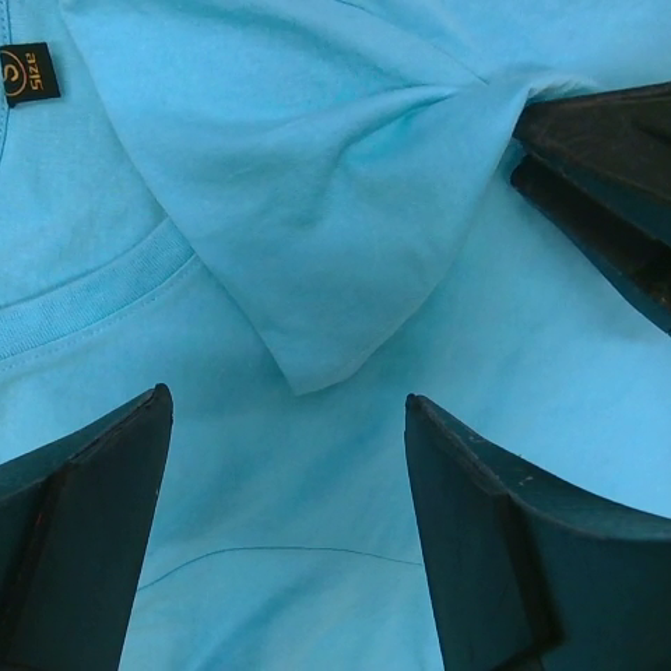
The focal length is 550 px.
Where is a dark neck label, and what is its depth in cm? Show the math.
Location: (28, 76)
Opposite edges: (3, 77), (52, 66)
Span in pixels = √((52 - 3)² + (77 - 66)²) = 50 px
Actual span ≈ 1.5 cm
Depth = focal length × actual span / span in pixels = 550 × 1.5 / 50 = 16.5 cm
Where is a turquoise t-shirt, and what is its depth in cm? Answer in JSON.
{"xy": [259, 213], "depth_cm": 20.1}
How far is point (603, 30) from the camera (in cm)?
21.6
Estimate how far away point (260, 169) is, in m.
0.20
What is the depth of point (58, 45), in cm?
17.4
